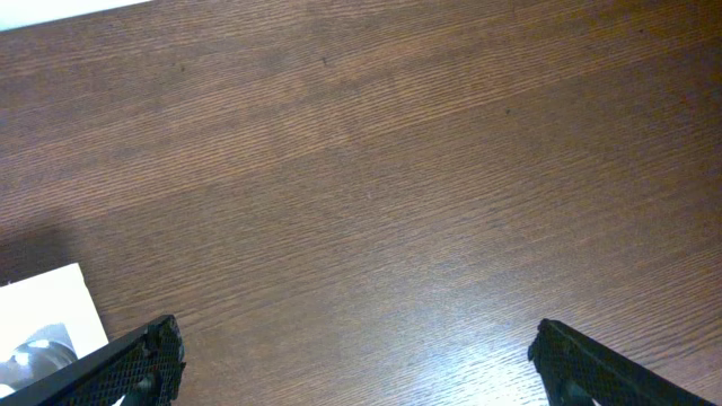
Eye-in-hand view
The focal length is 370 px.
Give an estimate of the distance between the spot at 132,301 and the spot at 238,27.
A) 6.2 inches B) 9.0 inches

B

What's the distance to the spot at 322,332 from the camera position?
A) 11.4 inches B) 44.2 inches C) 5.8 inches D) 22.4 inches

A

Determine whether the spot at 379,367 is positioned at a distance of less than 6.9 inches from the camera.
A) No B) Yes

A

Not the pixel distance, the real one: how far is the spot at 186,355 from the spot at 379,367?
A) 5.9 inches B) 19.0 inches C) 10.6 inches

A

